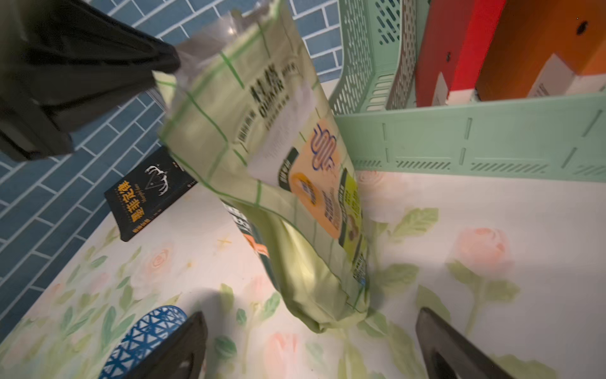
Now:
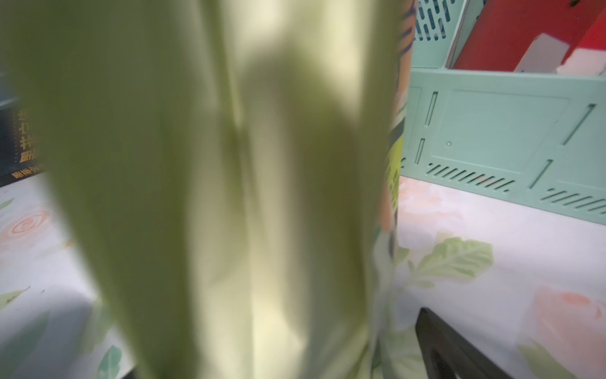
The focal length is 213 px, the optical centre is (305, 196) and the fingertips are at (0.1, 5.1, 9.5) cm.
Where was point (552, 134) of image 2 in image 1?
[458, 135]
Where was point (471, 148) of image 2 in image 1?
[417, 149]
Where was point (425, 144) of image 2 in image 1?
[389, 151]
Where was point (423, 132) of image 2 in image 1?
[385, 145]
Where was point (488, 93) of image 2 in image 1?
[413, 119]
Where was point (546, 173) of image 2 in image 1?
[465, 155]
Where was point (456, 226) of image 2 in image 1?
[417, 200]
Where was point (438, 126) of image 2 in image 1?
[393, 140]
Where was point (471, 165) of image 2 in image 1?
[421, 158]
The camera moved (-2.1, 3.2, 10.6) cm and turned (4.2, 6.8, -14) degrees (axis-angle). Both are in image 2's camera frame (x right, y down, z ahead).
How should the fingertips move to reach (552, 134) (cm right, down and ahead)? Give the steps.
In image 1: (458, 135)
Lens distortion: small
Without the rotation = (458, 135) rotated by (-4.2, -6.8, 14) degrees = (429, 188)
Disparity in x = 429 - 552 = -123 px
Pixels from centre = 429 - 305 = 124 px
Depth = (focal length * move right - pixels from centre * move ahead) / disparity = (213 * (-2.1) - 124 * 10.6) / (-123) = (-447.3 - 1314.4) / (-123) = -1761.7 / (-123) = 14.3 cm
Right of the camera ≈ 16.6 cm
Down from the camera ≈ -3.9 cm
Offset = (right, down, depth) - fingertips = (16.6, -3.9, 14.3) - (0.1, 5.1, 9.5) = (16.5, -9.0, 4.8) cm
If I closed now, would that point be between the fingertips? no
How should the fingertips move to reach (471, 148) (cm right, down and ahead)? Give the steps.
In image 1: (417, 149)
Lens distortion: small
Without the rotation = (417, 149) rotated by (-4.2, -6.8, 14) degrees = (391, 191)
Disparity in x = 391 - 471 = -80 px
Pixels from centre = 391 - 305 = 86 px
Depth = (focal length * move right - pixels from centre * move ahead) / disparity = (213 * (-2.1) - 86 * 10.6) / (-80) = (-447.3 - 911.6) / (-80) = -1358.9 / (-80) = 17.0 cm
Right of the camera ≈ 13.2 cm
Down from the camera ≈ -3.6 cm
Offset = (right, down, depth) - fingertips = (13.2, -3.6, 17.0) - (0.1, 5.1, 9.5) = (13.1, -8.7, 7.5) cm
If I closed now, would that point be between the fingertips? no
